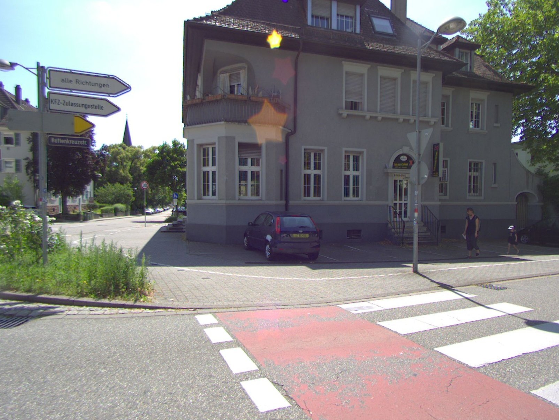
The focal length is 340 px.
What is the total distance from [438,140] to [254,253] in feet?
44.9

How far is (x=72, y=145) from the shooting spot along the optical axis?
40924 millimetres

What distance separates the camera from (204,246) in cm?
1247

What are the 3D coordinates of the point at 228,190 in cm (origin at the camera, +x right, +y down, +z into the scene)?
(-202, -72, 1368)

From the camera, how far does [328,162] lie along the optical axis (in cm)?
1563

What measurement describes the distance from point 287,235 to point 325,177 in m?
6.35

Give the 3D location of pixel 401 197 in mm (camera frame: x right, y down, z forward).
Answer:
(6226, -581, 17478)

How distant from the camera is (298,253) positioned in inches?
455

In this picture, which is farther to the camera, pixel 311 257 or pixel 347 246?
pixel 347 246

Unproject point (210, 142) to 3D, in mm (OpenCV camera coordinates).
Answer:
(-2843, -2645, 14180)

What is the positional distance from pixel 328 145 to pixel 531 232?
1186 centimetres

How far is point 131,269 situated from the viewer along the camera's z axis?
6068mm

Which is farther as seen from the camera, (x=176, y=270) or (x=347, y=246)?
(x=347, y=246)

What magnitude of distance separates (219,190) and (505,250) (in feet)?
39.8

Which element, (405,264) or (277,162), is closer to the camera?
(405,264)

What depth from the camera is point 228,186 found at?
13.7m

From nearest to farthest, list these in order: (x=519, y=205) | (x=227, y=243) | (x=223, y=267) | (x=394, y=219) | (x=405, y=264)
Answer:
(x=223, y=267) < (x=405, y=264) < (x=227, y=243) < (x=394, y=219) < (x=519, y=205)

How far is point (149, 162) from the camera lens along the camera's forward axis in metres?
38.7

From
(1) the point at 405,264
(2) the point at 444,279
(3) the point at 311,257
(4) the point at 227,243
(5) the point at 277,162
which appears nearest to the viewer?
(2) the point at 444,279

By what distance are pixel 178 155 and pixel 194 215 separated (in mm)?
27305

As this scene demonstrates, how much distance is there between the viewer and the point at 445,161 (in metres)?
19.4

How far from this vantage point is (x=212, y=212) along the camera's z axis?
13.9m

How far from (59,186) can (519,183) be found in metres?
46.7
